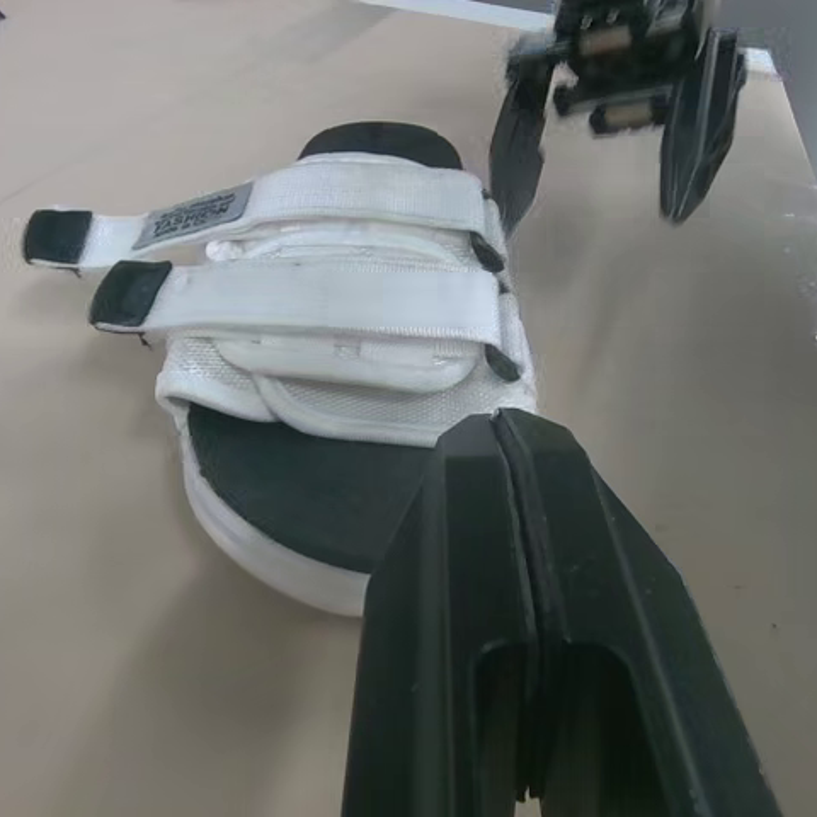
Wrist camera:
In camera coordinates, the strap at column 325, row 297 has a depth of 16.7 centimeters.
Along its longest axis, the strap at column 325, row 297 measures 11.1 centimeters.
